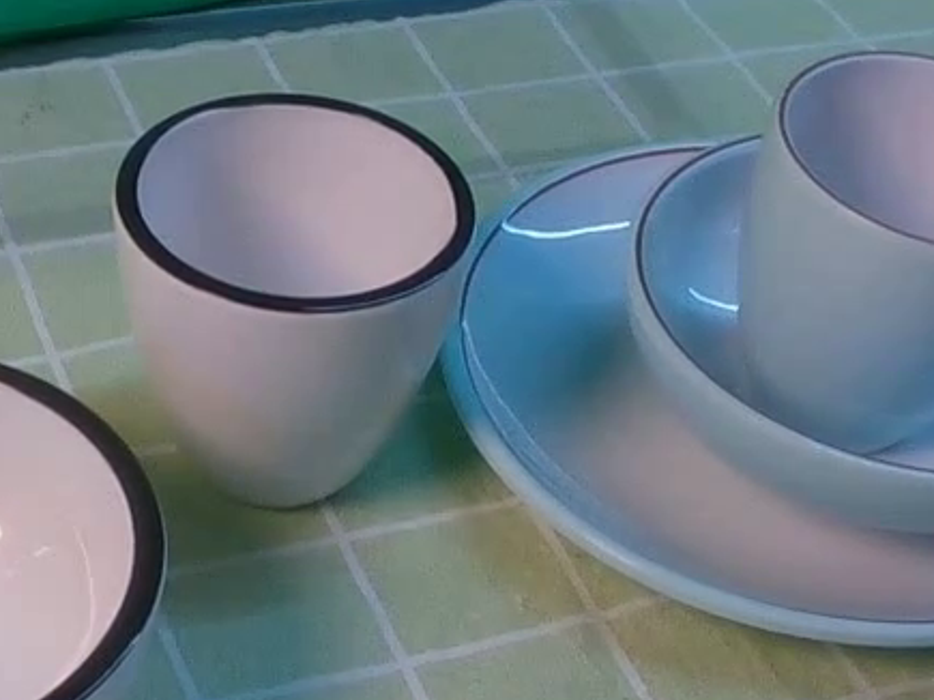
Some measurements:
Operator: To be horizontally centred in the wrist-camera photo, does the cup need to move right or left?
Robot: right
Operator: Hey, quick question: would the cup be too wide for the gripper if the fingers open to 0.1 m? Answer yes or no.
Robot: no
